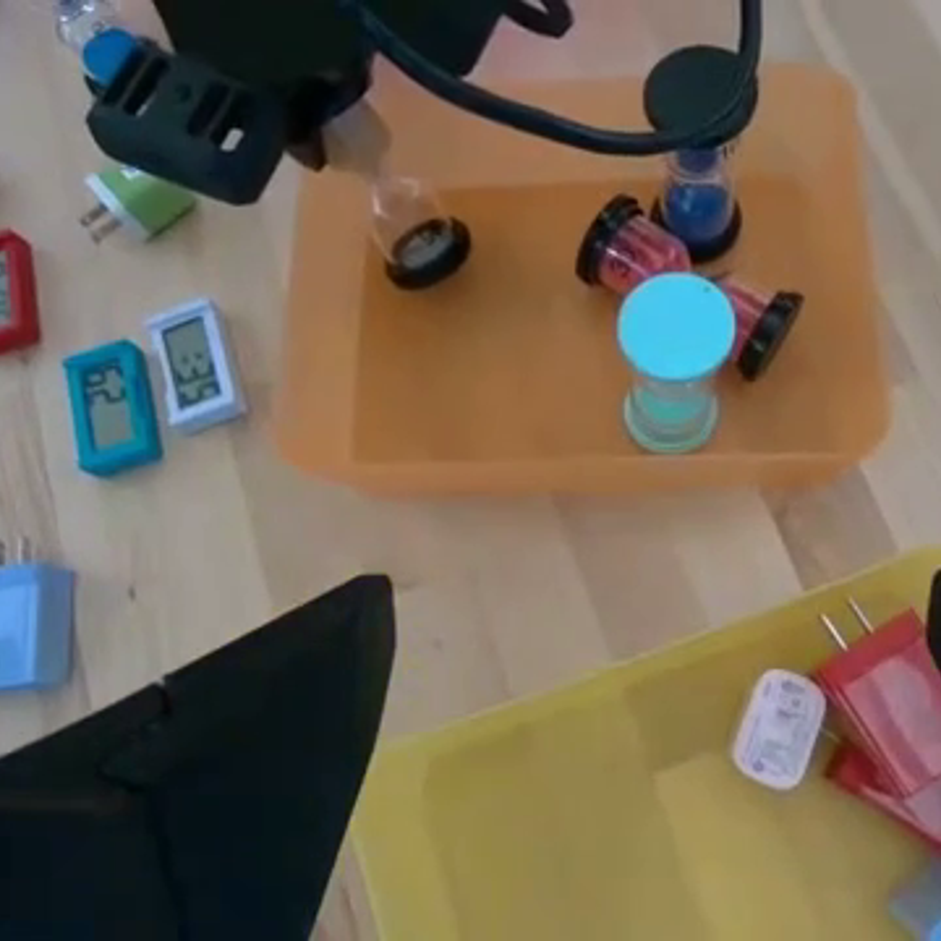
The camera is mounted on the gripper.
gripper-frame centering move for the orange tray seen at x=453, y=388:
left: 3.1 in / down: 2.2 in
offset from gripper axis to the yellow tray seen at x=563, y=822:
left: 0.9 in / down: 8.4 in
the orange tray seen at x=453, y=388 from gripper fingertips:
13.0 in
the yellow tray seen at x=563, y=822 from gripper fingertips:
11.3 in
